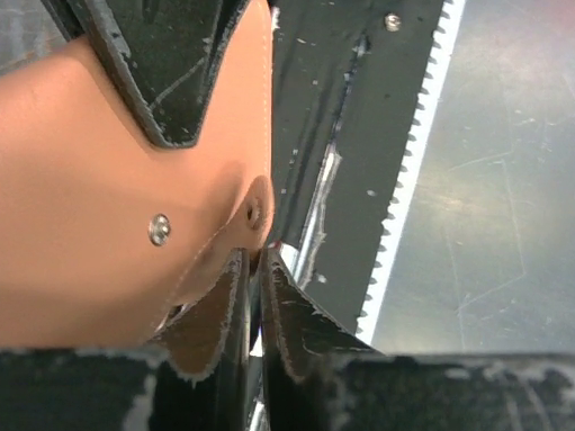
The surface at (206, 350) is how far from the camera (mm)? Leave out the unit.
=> 75
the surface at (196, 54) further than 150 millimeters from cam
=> no
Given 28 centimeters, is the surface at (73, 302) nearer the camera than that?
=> yes
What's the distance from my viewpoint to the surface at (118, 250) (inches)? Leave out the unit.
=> 4.7
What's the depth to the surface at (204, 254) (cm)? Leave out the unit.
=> 14.2
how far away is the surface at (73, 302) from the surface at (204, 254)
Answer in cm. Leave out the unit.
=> 4.0
